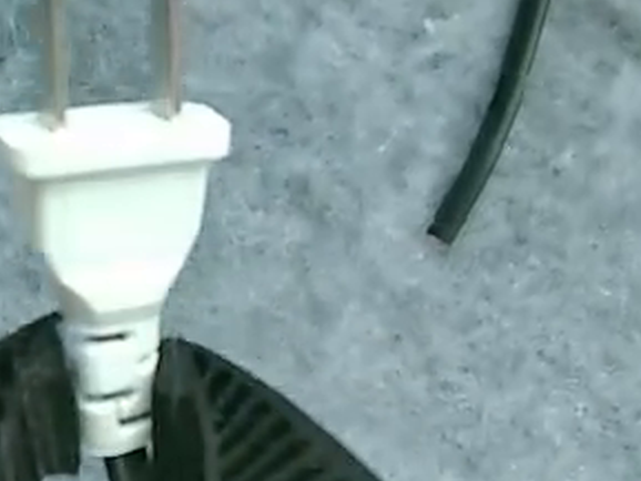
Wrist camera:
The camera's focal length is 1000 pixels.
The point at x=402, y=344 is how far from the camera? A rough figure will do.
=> 21 cm
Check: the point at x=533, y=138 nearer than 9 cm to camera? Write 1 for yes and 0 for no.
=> 0
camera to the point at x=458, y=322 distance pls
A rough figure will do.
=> 21 cm
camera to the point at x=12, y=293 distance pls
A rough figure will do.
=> 20 cm
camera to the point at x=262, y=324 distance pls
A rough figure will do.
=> 21 cm
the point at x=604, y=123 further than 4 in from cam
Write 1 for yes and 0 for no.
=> 1
